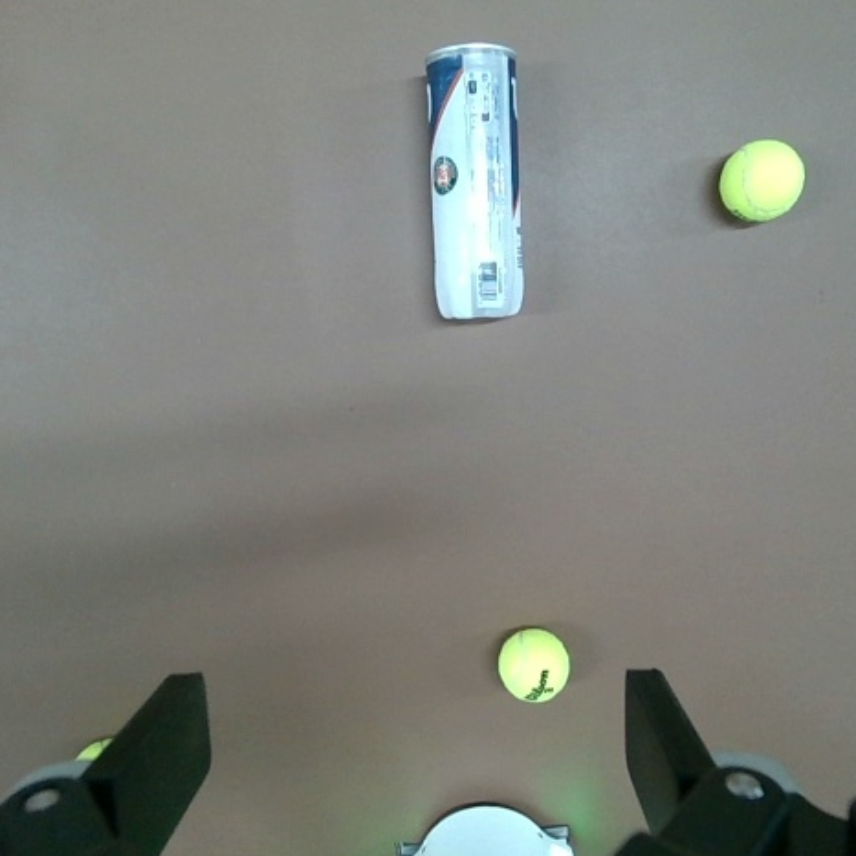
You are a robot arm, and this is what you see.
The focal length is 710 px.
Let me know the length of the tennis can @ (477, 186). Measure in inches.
close to 8 in

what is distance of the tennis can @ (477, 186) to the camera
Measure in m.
That's 0.56 m.

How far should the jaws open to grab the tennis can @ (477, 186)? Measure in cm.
It's about 7 cm across.

